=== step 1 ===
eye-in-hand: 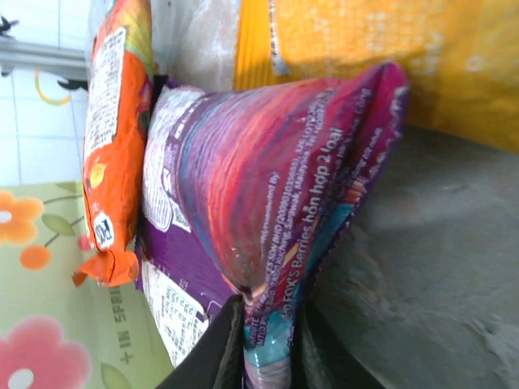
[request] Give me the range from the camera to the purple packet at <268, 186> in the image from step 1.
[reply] 2.5 in
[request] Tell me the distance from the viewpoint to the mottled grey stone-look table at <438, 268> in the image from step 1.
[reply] 2.6 in
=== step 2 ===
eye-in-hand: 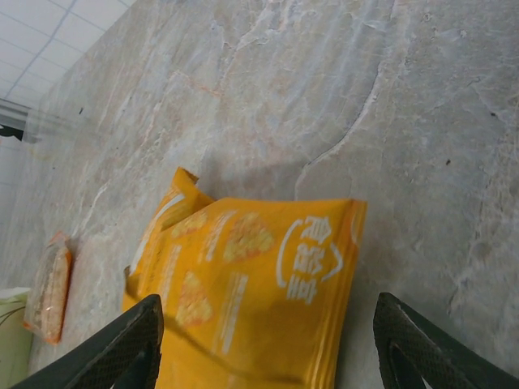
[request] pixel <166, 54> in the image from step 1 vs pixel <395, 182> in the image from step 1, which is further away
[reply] pixel <166, 54> in the image from step 1
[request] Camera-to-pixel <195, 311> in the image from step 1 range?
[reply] 4.3 in
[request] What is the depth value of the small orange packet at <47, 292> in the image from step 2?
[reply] 11.3 in
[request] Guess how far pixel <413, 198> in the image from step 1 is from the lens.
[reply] 2.8 in
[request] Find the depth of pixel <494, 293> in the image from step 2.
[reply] 3.3 in
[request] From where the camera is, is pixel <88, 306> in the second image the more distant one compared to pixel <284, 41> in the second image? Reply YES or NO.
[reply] YES
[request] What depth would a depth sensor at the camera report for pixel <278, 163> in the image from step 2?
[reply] 5.7 in
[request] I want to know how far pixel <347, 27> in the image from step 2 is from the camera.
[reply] 5.2 in
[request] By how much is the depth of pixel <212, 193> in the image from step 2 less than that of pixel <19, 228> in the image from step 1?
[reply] 1.5 in
